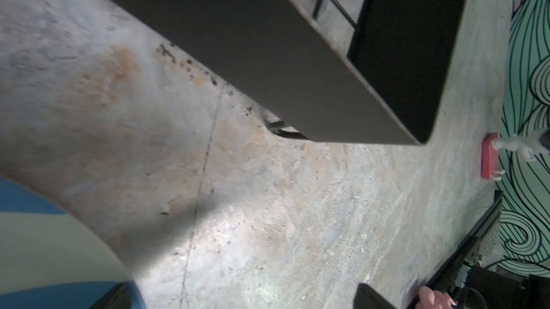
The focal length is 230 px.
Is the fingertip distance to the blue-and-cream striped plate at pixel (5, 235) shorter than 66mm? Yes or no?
no
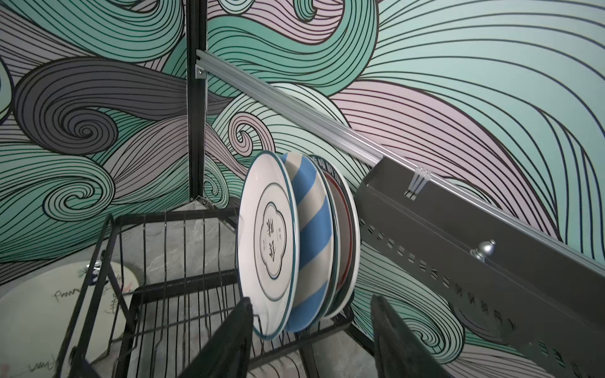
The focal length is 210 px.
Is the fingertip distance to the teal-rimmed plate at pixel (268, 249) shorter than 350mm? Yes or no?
yes
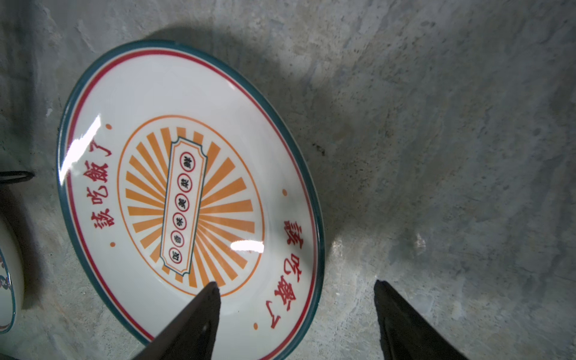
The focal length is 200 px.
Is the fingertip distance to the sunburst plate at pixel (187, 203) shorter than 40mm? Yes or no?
no
